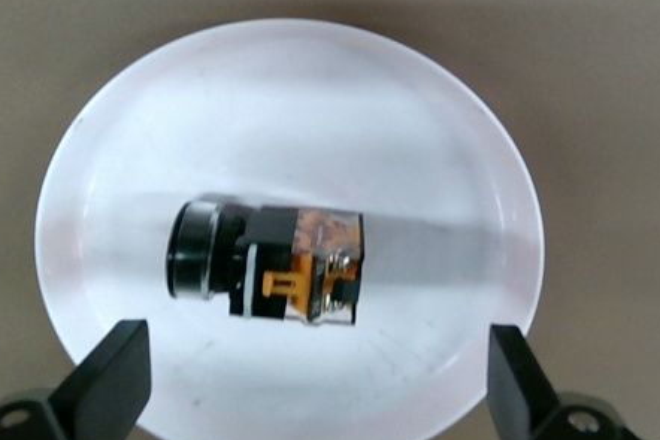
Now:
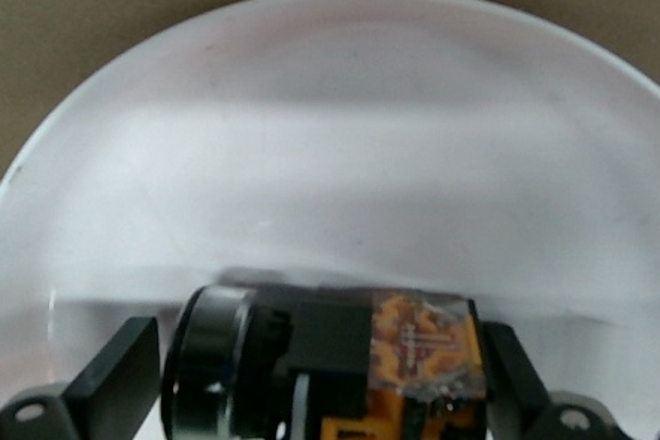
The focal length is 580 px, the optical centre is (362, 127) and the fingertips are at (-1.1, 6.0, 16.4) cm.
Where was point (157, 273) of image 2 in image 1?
[158, 196]
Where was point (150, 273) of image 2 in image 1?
[152, 196]
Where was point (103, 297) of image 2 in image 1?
[120, 212]
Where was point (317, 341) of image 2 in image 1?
[262, 228]
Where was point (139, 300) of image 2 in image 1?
[144, 215]
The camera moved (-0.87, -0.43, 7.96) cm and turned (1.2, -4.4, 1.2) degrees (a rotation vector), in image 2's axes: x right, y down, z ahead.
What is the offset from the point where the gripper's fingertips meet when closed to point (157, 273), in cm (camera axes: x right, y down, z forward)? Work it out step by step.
In image 1: (158, 196)
Lens distortion: small
Corrected for the turn = (158, 196) rotated by (-1.2, 4.4, -1.2) degrees = (208, 210)
Parallax in y = 210 - 273 = -63 px
Pixels from centre = 210 - 127 = 83 px
Depth = (focal length * move down - pixels from centre * move ahead) / parallax = (580 * (-0.43) - 83 * 7.96) / (-63) = (-249.4 - 660.68) / (-63) = -910.08 / (-63) = 14.4 cm
Right of the camera = (x - centre x) * depth / focal length = (157 - 362) * 14.4 / 580 = -5.1 cm
Down from the camera = (y - centre y) * depth / focal length = (273 - 127) * 14.4 / 580 = 3.6 cm
From the fingertips = (right, down, depth) - fingertips = (-5.1, 3.6, 14.4) - (-1.1, 6.0, 16.4) = (-4.0, -2.4, -2.0) cm
Between the fingers? no
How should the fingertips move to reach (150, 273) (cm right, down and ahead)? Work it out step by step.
In image 1: (152, 196)
Lens distortion: small
Corrected for the turn = (152, 196) rotated by (-1.2, 4.4, -1.2) degrees = (202, 210)
Parallax in y = 210 - 273 = -63 px
Pixels from centre = 210 - 127 = 83 px
Depth = (focal length * move down - pixels from centre * move ahead) / parallax = (580 * (-0.43) - 83 * 7.96) / (-63) = (-249.4 - 660.68) / (-63) = -910.08 / (-63) = 14.4 cm
Right of the camera = (x - centre x) * depth / focal length = (150 - 362) * 14.4 / 580 = -5.3 cm
Down from the camera = (y - centre y) * depth / focal length = (273 - 127) * 14.4 / 580 = 3.6 cm
From the fingertips = (right, down, depth) - fingertips = (-5.3, 3.6, 14.4) - (-1.1, 6.0, 16.4) = (-4.2, -2.4, -2.0) cm
Between the fingers? no
